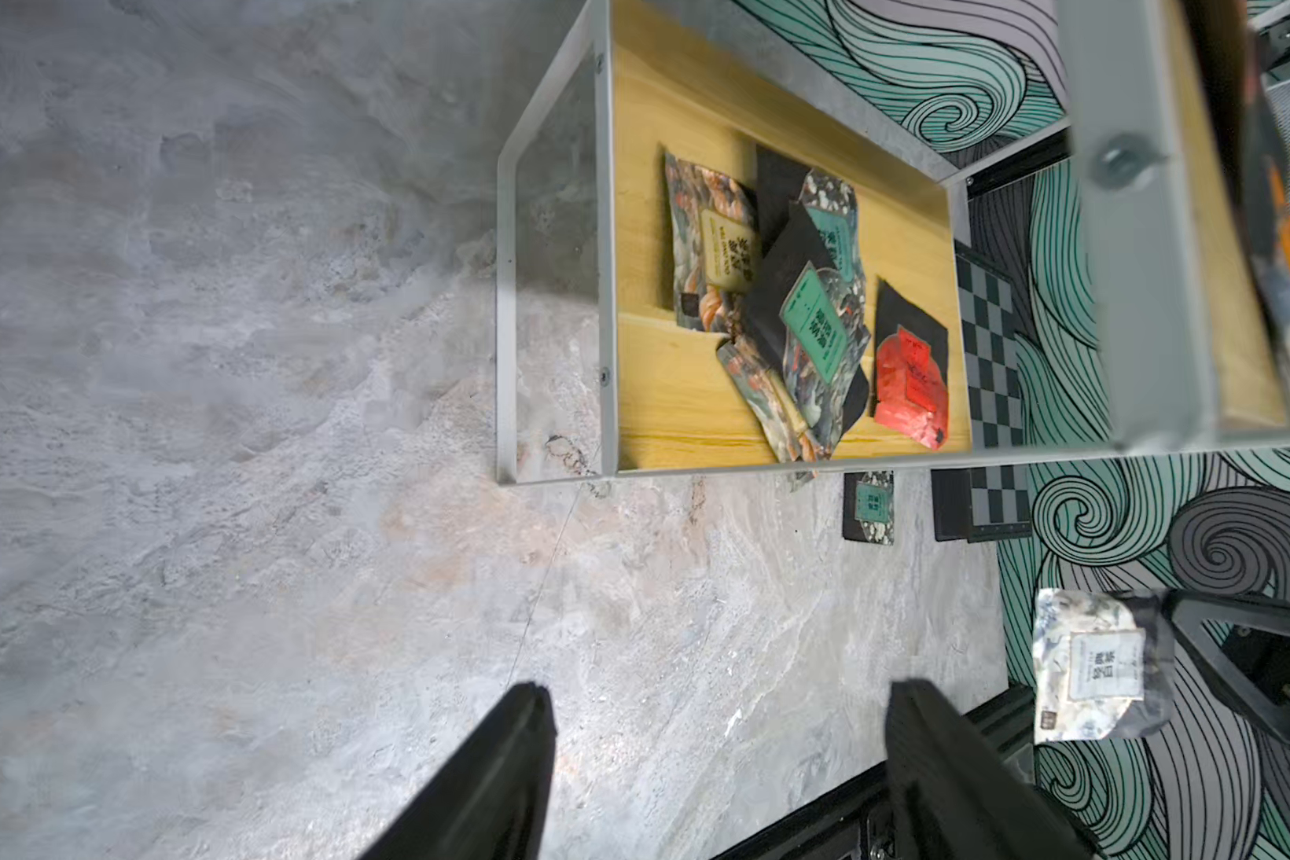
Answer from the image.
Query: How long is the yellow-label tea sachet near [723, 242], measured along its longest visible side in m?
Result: 0.077
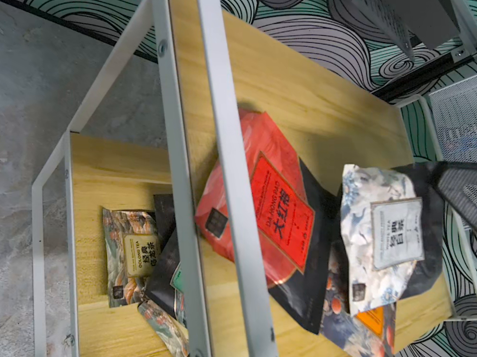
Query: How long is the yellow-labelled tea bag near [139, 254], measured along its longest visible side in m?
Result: 0.077
